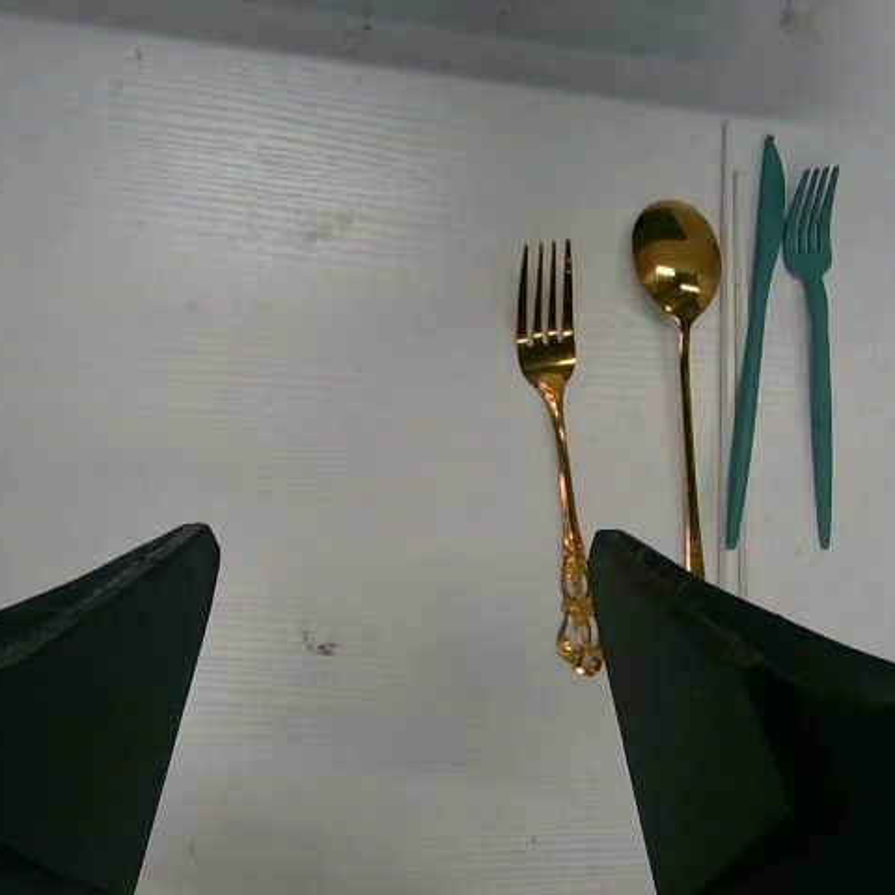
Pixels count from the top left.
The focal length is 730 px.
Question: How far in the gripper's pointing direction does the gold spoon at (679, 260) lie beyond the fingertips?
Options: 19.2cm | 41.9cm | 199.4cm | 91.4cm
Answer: 19.2cm

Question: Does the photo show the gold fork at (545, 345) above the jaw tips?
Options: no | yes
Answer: yes

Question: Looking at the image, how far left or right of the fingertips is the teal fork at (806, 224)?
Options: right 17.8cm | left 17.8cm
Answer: right 17.8cm

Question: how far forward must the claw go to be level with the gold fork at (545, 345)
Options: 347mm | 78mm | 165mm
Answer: 165mm

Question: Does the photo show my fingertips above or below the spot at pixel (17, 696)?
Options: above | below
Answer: above

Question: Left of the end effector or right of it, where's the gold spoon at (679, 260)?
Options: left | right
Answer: right

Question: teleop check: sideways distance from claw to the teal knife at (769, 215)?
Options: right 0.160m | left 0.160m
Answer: right 0.160m

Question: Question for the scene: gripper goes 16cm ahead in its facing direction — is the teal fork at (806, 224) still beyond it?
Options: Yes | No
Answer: Yes

